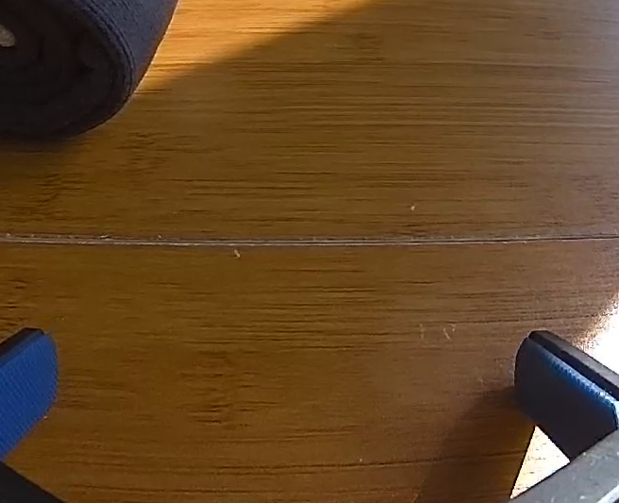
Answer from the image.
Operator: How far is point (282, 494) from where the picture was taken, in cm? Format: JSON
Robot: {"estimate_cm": 14.1}
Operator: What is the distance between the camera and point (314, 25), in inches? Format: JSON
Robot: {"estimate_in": 10.8}
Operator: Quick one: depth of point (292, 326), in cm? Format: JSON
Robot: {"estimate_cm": 17.1}
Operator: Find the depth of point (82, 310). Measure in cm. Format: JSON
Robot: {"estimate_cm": 17.3}
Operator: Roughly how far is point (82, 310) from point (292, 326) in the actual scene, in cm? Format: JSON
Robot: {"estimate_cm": 5.3}
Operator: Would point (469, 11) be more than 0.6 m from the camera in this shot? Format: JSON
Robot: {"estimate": false}
